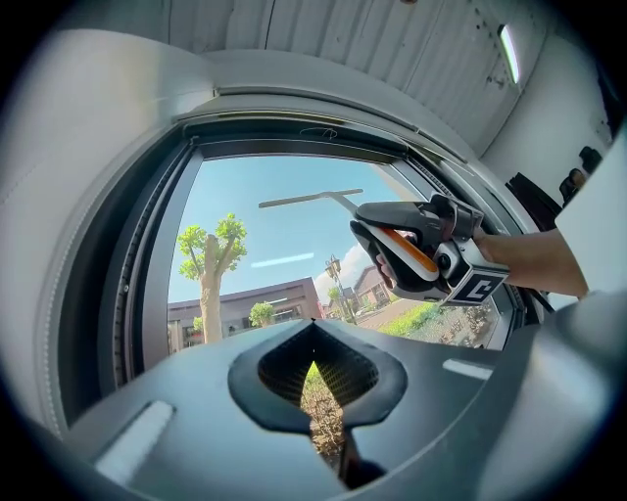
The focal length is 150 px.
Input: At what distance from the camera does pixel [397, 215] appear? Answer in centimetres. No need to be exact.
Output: About 15cm
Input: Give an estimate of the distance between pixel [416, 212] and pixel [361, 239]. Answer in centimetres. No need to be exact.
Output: About 7cm
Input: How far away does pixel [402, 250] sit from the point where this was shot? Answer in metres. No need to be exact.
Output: About 0.14m
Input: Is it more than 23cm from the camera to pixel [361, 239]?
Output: No
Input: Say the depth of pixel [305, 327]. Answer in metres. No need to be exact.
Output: About 0.09m
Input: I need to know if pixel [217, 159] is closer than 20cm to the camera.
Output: No
